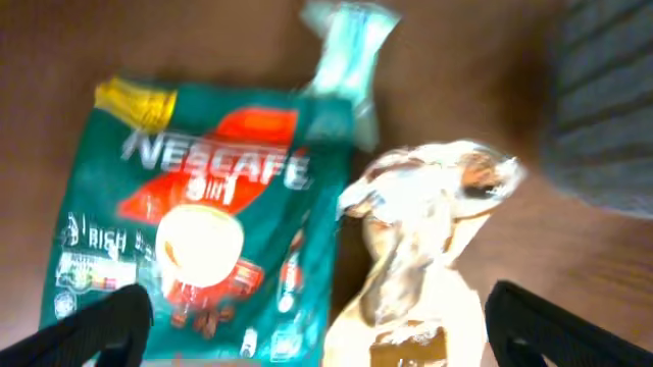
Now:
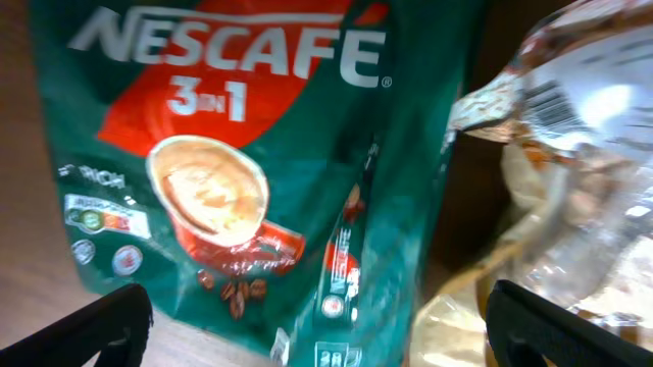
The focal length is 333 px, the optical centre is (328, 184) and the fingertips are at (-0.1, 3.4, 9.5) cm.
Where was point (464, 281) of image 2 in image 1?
[352, 305]
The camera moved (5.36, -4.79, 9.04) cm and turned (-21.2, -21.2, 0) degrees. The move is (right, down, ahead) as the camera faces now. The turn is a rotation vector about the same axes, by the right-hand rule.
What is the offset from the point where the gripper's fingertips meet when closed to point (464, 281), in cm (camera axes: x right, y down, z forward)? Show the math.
Same point in image 1: (352, 305)
Lens distortion: small
Corrected for the turn = (352, 305) rotated by (21.2, 21.2, 0) degrees = (481, 181)
Shift in y = 181 - 281 = -100 px
Pixels from centre = 181 - 184 = -3 px
Depth = (focal length · move down - pixels from centre · move ahead) / shift = (333 · (-4.79) - (-3) · 9.04) / (-100) = (-1595.07 - (-27.12)) / (-100) = -1567.95 / (-100) = 15.7 cm
Right of the camera = (x - centre x) · depth / focal length = (464 - 328) · 15.7 / 333 = 6.4 cm
Down from the camera = (y - centre y) · depth / focal length = (281 - 184) · 15.7 / 333 = 4.6 cm
Offset = (right, down, depth) - fingertips = (6.4, 4.6, 15.7) - (-0.1, 3.4, 9.5) = (6.5, 1.2, 6.2) cm
Would the fingertips close on that exact spot? no
